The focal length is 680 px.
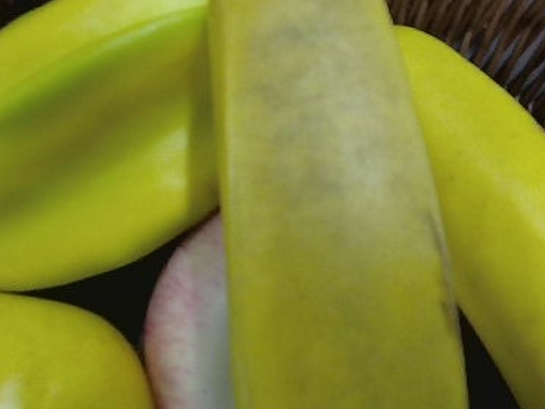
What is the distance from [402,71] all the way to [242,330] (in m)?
0.052

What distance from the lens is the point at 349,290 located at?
0.101m

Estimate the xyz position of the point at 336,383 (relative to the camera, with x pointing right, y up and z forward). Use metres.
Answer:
(0.009, -0.026, 0.100)

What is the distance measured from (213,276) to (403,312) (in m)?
0.061

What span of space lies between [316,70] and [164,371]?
0.258 ft

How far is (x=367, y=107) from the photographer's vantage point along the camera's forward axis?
10.9 centimetres

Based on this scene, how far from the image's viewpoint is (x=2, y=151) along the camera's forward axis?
0.500 ft

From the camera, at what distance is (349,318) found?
10.0cm

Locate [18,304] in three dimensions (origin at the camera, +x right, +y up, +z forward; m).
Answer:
(-0.057, -0.022, 0.155)

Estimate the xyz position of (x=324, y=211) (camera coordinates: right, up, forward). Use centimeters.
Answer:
(0.8, -0.1, 10.3)

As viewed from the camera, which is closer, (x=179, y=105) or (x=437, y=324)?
(x=437, y=324)

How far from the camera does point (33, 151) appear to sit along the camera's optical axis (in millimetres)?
154

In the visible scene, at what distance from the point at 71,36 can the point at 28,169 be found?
3.1 cm

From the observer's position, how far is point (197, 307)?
5.92 inches

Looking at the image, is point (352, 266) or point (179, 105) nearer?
point (352, 266)

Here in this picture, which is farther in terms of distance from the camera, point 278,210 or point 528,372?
point 528,372

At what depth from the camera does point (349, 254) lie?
3.99 inches

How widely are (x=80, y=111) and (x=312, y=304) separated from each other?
8.1 centimetres

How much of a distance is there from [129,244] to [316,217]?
0.071m

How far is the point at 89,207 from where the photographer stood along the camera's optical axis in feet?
0.517

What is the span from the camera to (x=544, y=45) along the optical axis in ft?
0.725
